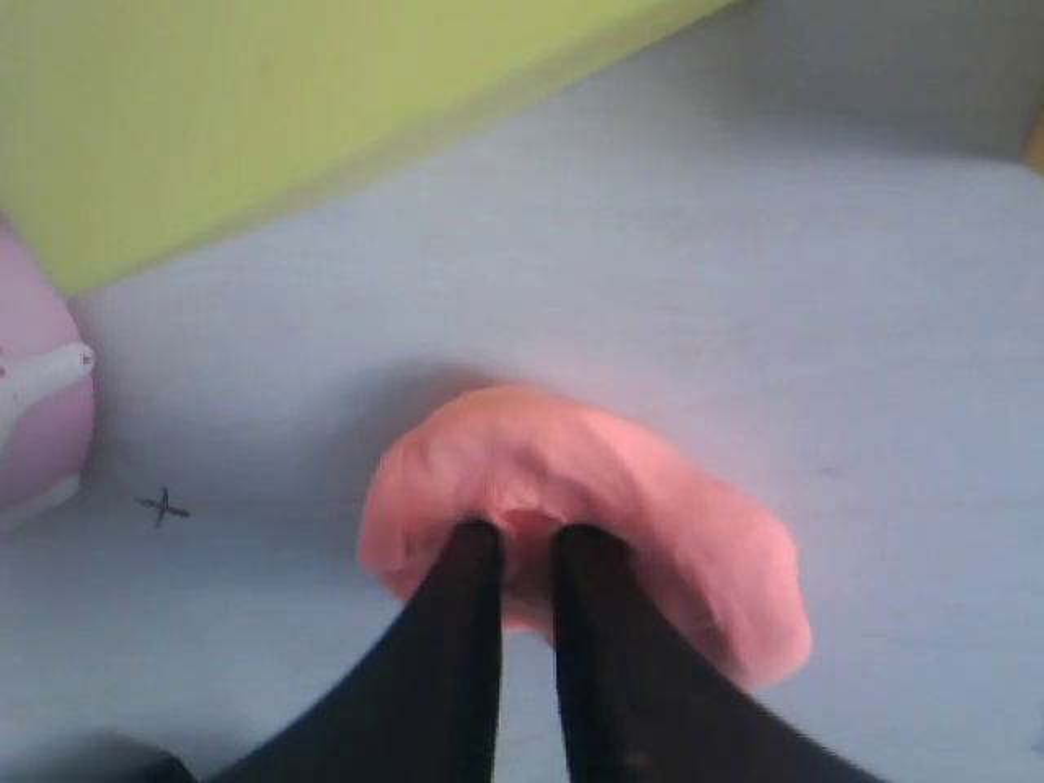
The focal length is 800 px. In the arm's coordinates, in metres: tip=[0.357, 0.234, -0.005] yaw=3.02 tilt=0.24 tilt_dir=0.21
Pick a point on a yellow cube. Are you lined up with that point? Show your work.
Yellow cube: pixel (245, 113)
Going straight down, the gripper lands at: (530, 584)
Error right in the image ~ -0.016 m
Error up in the image ~ 0.073 m
Image right, in the arm's axes = (cos(yaw), sin(yaw)) = (cos(3.02), sin(3.02)) = (-0.993, 0.121)
Image up, in the arm's axes = (-sin(yaw), cos(yaw)) = (-0.121, -0.993)
Move = error right * image right + error up * image up = -0.016 * (-0.993, 0.121) + 0.073 * (-0.121, -0.993) = (0.007, -0.074) m
Target = tip + move = (0.357, 0.234) + (0.007, -0.074) = (0.364, 0.160) m
Length of the move = sqrt(0.007**2 + (-0.074)**2) = 0.074 m
Lined up (within 0.02 m)? 0.074 >= 0.02, so no
